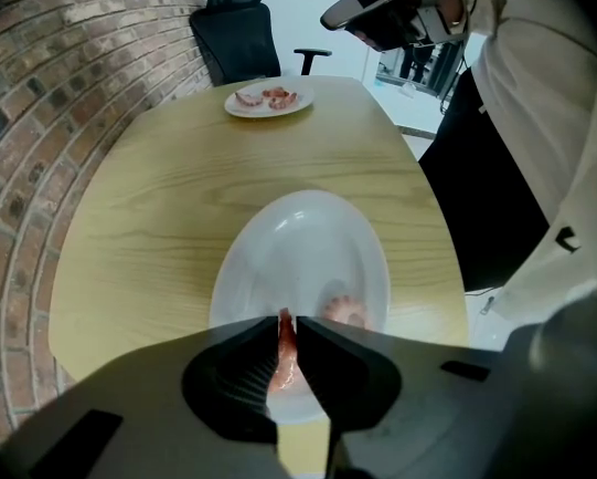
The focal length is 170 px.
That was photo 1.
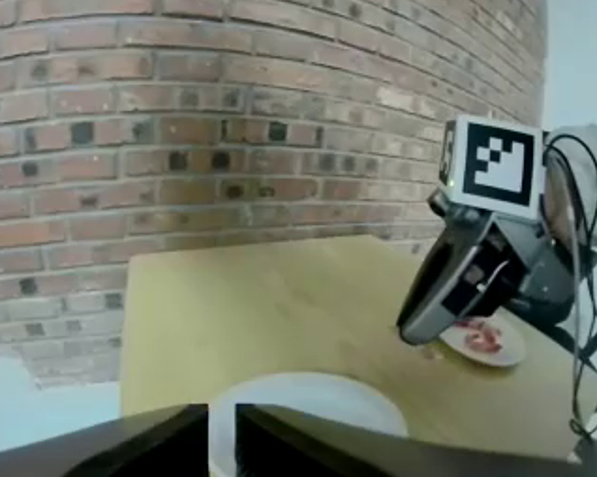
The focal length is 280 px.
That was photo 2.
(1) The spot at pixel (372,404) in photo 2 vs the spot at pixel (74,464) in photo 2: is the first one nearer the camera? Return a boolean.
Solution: false
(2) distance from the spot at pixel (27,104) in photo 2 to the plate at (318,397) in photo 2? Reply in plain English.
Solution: Around 61.8 centimeters.
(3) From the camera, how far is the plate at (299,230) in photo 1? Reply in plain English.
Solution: The plate at (299,230) in photo 1 sits about 14.2 centimeters away.
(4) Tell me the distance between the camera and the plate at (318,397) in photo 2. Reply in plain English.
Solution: Looks like 25.4 centimeters.
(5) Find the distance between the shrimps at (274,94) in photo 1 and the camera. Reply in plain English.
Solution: 23.7 centimeters or so.
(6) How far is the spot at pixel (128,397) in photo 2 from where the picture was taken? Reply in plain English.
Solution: Its depth is about 21.1 centimeters.
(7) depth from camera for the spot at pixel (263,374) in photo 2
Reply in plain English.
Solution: I'd say 27.8 centimeters.
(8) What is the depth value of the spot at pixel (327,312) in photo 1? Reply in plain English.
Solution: I'd say 12.0 centimeters.
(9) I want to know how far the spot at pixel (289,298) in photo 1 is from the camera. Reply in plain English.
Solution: It's roughly 12.5 centimeters from the lens.
